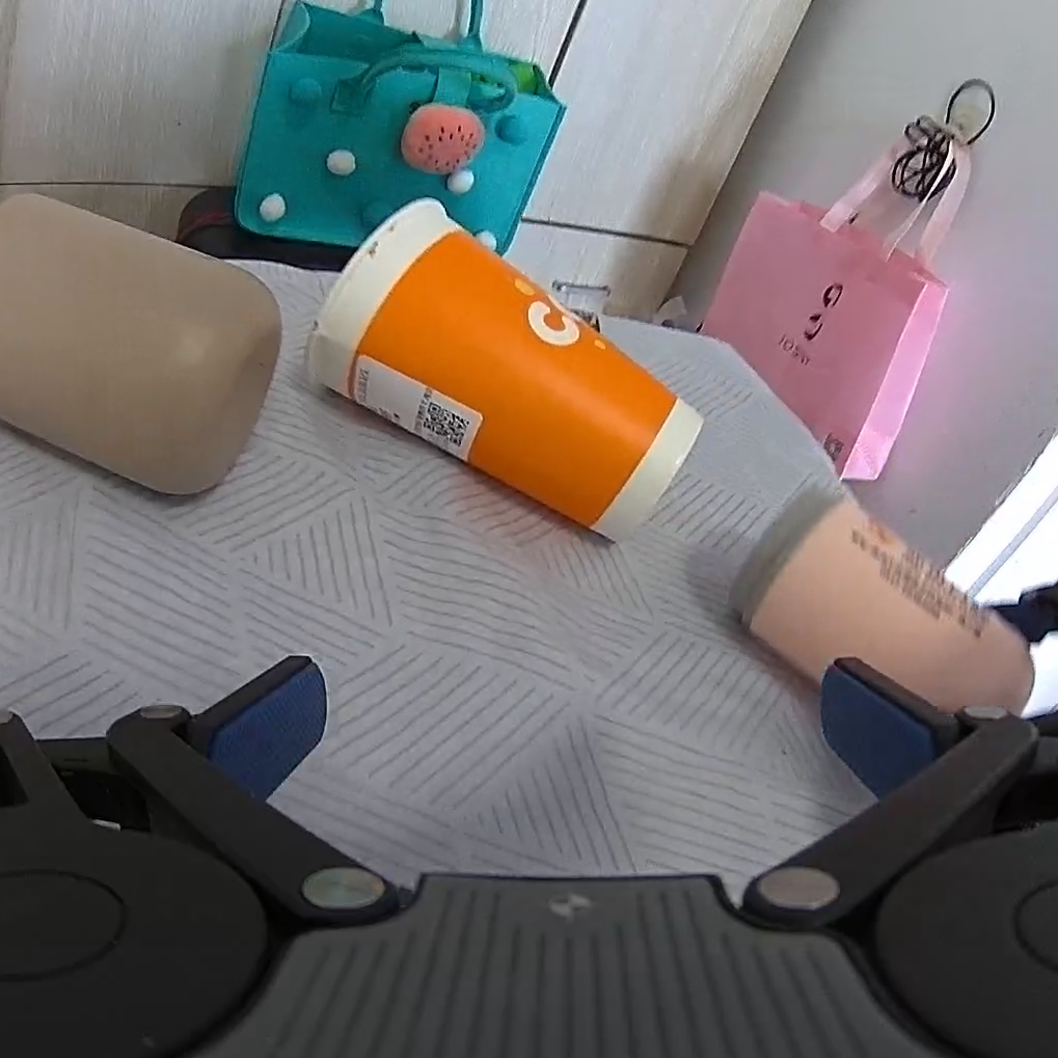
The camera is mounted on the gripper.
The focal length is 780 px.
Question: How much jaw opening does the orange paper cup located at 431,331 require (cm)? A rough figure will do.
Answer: 7 centimetres

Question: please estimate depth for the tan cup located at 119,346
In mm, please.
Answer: 194 millimetres

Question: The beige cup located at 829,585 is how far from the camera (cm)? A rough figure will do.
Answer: 25 centimetres

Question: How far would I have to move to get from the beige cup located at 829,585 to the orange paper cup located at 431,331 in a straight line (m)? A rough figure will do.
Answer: 0.16 metres

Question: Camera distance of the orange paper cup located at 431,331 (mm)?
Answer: 261 millimetres

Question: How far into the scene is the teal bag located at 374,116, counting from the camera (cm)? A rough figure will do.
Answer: 63 centimetres

